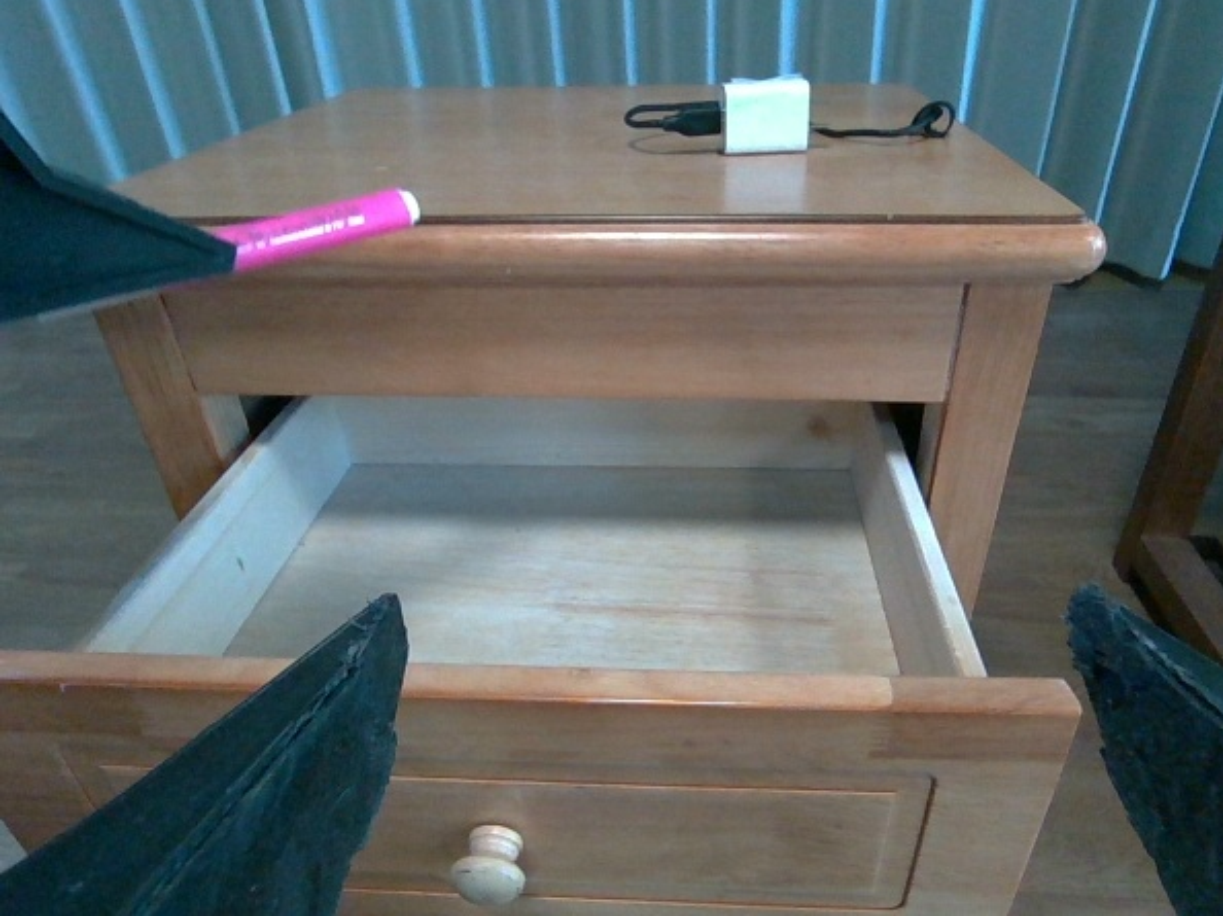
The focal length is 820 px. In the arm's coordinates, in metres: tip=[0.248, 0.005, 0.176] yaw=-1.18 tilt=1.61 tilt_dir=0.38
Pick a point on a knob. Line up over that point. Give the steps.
Knob: at (488, 865)
Spot straight below the gripper: below the image
Offset right in the image: about -0.071 m
Offset up in the image: about 0.094 m
Image right, in the arm's axes = (cos(yaw), sin(yaw)) = (cos(-1.18), sin(-1.18)) = (0.381, -0.925)
Image up, in the arm's axes = (-sin(yaw), cos(yaw)) = (0.925, 0.381)
Move = offset right * image right + offset up * image up = -0.071 * (0.381, -0.925) + 0.094 * (0.925, 0.381) = (0.060, 0.101) m
Target = tip + move = (0.248, 0.005) + (0.060, 0.101) = (0.308, 0.106) m
Length of the move = sqrt(0.060^2 + 0.101^2) = 0.117 m
Lined up before the move (within 0.02 m)? 0.117 >= 0.02, so no
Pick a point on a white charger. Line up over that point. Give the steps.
White charger: at (766, 114)
Spot straight below the gripper: below the image
Offset right in the image: about 0.052 m
Offset up in the image: about 0.402 m
Image right, in the arm's axes = (cos(yaw), sin(yaw)) = (cos(-1.18), sin(-1.18)) = (0.381, -0.925)
Image up, in the arm's axes = (-sin(yaw), cos(yaw)) = (0.925, 0.381)
Move = offset right * image right + offset up * image up = 0.052 * (0.381, -0.925) + 0.402 * (0.925, 0.381) = (0.392, 0.105) m
Target = tip + move = (0.248, 0.005) + (0.392, 0.105) = (0.640, 0.110) m
Length of the move = sqrt(0.392^2 + 0.105^2) = 0.406 m
Lined up before the move (within 0.02 m)? 0.406 >= 0.02, so no
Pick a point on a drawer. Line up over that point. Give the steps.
Drawer: at (206, 548)
Spot straight below the gripper: below the image
Offset right in the image: about -0.231 m
Offset up in the image: about 0.242 m
Image right, in the arm's axes = (cos(yaw), sin(yaw)) = (cos(-1.18), sin(-1.18)) = (0.381, -0.925)
Image up, in the arm's axes = (-sin(yaw), cos(yaw)) = (0.925, 0.381)
Move = offset right * image right + offset up * image up = -0.231 * (0.381, -0.925) + 0.242 * (0.925, 0.381) = (0.136, 0.306) m
Target = tip + move = (0.248, 0.005) + (0.136, 0.306) = (0.384, 0.311) m
Length of the move = sqrt(0.136^2 + 0.306^2) = 0.335 m
Lined up before the move (within 0.02 m)? 0.335 >= 0.02, so no
